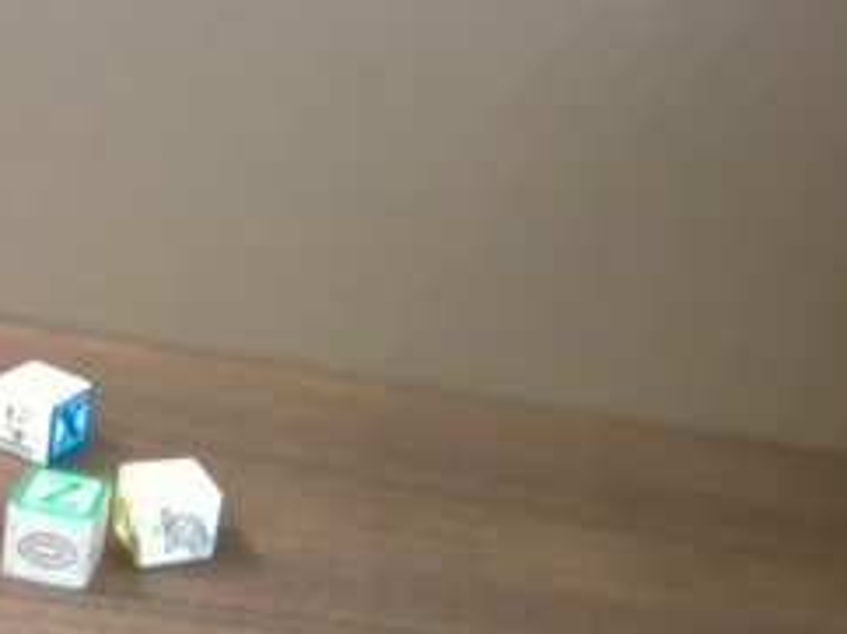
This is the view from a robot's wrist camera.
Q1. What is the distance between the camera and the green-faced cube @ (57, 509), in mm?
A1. It's roughly 402 millimeters from the lens.

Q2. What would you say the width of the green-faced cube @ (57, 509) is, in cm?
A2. Best guess: 3.4 centimeters.

